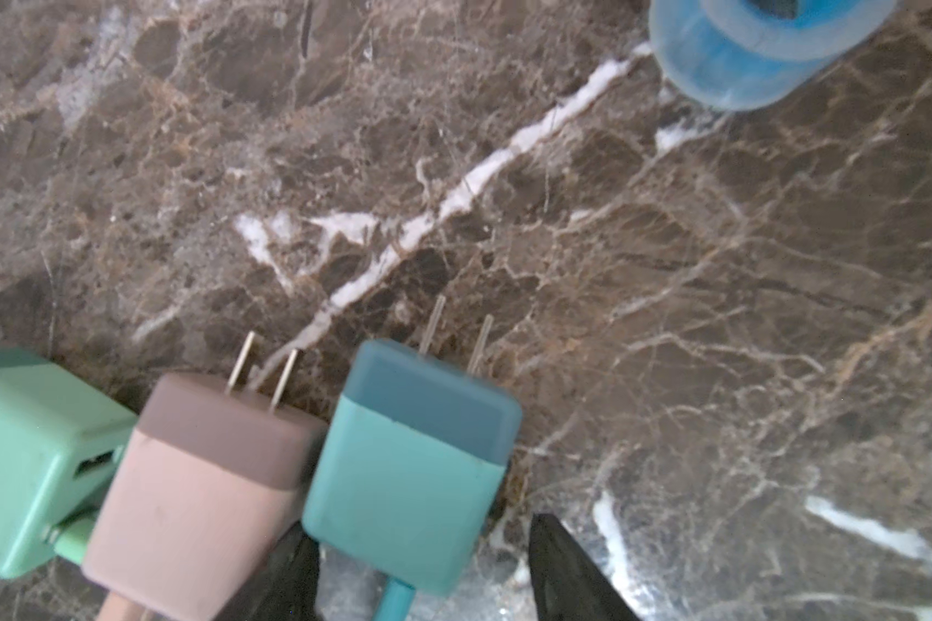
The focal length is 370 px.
Question: camera frame: the location of the green charger at (x=14, y=437) relative to the free pink socket at (x=204, y=499), as left/right, up/down, forward/back distances? Report lengths in inches. Roughly is fine.
Answer: left by 2 inches, up by 0 inches, forward by 0 inches

Question: The teal plug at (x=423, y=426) doesn't move. Which way, right or left, does the green charger need to travel in the image to reach it?
Answer: right

